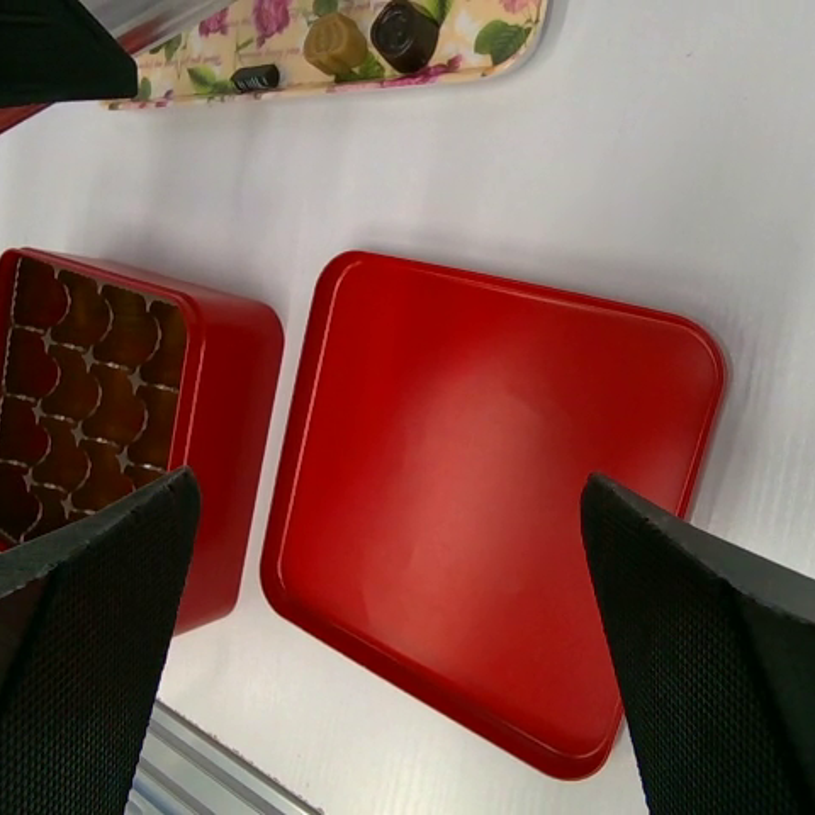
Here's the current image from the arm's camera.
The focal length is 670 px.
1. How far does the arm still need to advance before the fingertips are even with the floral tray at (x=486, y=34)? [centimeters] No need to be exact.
21 centimeters
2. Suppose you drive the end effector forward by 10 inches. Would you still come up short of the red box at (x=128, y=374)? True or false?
false
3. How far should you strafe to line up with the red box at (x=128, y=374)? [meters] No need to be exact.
left: 0.14 meters
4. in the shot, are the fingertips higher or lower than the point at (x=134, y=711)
higher
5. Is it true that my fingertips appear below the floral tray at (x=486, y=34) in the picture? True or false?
true
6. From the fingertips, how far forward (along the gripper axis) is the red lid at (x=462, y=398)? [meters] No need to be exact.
0.11 meters
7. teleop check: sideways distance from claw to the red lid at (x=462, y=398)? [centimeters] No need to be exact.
right: 3 centimeters
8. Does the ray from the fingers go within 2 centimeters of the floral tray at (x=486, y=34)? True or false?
false
